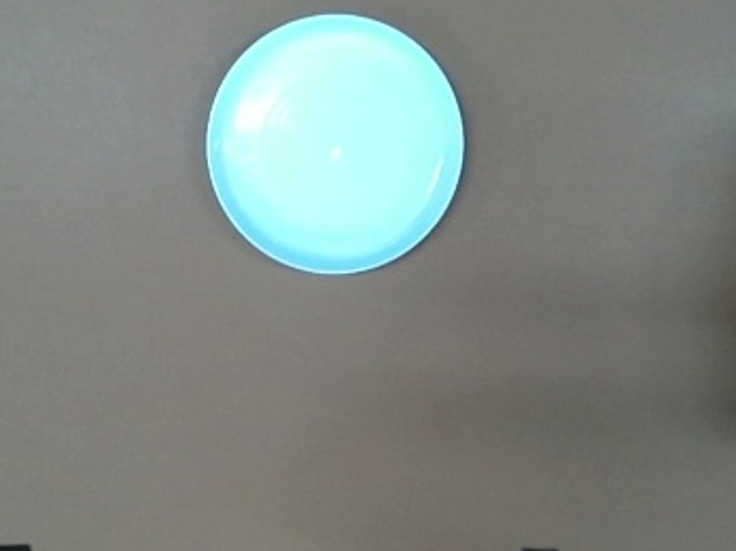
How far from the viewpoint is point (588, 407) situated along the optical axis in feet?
2.123

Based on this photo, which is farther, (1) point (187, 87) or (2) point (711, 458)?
(2) point (711, 458)

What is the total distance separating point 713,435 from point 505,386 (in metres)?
0.168

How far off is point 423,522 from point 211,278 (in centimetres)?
25.6

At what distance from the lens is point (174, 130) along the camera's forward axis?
2.015 ft

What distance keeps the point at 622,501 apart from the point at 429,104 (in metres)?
0.345

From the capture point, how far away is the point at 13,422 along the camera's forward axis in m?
0.639

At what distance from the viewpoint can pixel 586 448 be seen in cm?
65.1

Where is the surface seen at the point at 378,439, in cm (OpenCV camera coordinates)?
(0.8, 12.9, 64.6)

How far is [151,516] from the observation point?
2.133ft

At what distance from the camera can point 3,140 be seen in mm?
612

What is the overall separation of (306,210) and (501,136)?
6.13 inches

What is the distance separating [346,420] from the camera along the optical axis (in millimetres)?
644

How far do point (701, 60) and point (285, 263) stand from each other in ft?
1.119

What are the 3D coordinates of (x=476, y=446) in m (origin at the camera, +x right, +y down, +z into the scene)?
(0.084, 0.134, 0.649)

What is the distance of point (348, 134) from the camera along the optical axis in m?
0.611

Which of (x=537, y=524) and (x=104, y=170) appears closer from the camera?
(x=104, y=170)

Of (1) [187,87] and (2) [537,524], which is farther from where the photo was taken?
(2) [537,524]

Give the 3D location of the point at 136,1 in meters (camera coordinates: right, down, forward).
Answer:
(-0.172, -0.204, 0.602)

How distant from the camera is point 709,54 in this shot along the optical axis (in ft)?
2.021

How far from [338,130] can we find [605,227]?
21.4 centimetres
